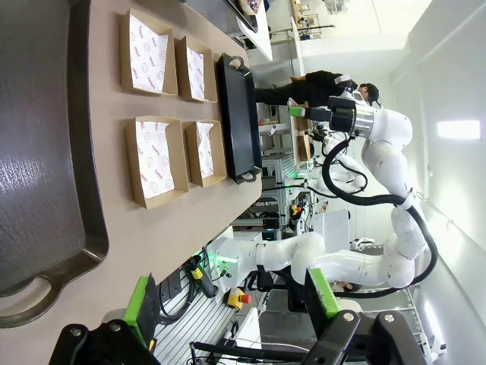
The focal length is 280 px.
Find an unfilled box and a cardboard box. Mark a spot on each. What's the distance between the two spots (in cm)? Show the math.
Unfilled box: pixel (154, 142), depth ≈ 47.6 cm
Cardboard box: pixel (159, 26), depth ≈ 46.3 cm
Gap in the image plane ≈ 23.4 cm
Depth gap = 47.6 - 46.3 = 1.3 cm
Straight-line distance = sqrt(gap in the image plane^2 + depth gap^2) = sqrt(23.4^2 + 1.3^2) = 23.4 cm
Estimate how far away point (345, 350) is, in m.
0.072
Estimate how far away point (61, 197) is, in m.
0.290
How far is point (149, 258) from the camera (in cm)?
44.9
